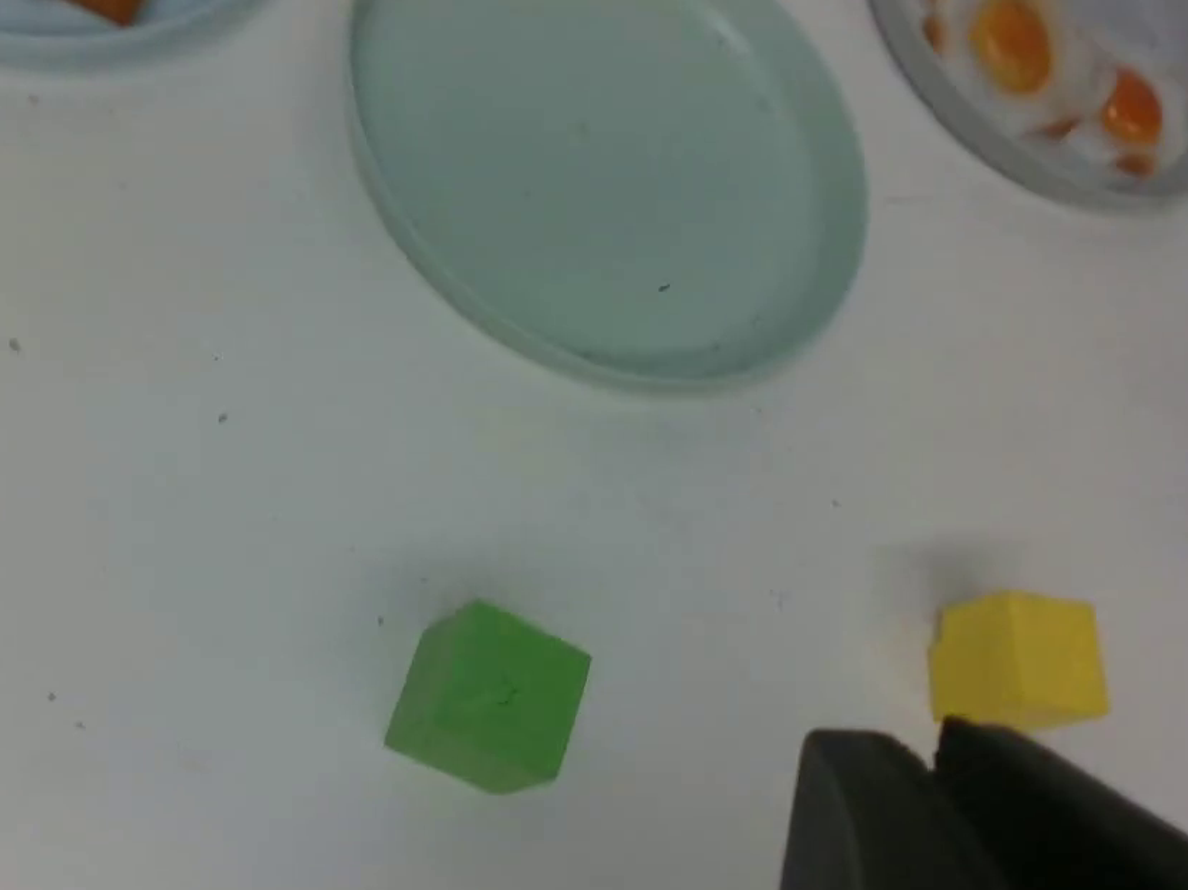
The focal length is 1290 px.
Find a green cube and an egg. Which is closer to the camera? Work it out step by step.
Green cube: pixel (493, 696), depth ≈ 31.7 cm
Egg: pixel (1019, 59), depth ≈ 51.4 cm
Comparison: 31.7 < 51.4
Closer: green cube
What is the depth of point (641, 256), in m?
0.42
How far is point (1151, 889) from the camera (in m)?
0.09
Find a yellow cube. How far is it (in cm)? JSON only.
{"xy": [1014, 656], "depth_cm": 38.2}
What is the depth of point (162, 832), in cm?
30.7
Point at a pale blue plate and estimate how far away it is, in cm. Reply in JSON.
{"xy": [607, 140], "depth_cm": 43.4}
